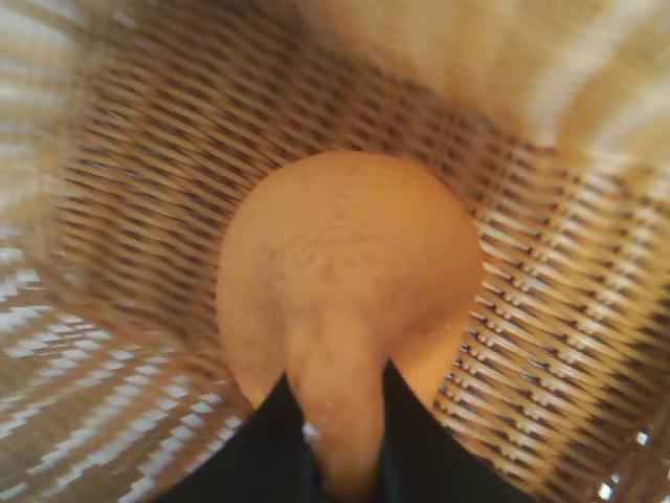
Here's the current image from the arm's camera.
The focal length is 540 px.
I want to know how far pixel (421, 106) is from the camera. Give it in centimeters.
15 centimeters
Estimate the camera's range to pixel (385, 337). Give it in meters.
0.11 meters
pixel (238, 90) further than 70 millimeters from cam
Yep
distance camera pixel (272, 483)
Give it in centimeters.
7 centimeters
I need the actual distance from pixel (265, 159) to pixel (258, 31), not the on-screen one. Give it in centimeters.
4 centimeters
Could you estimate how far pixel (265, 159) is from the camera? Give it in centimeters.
16 centimeters
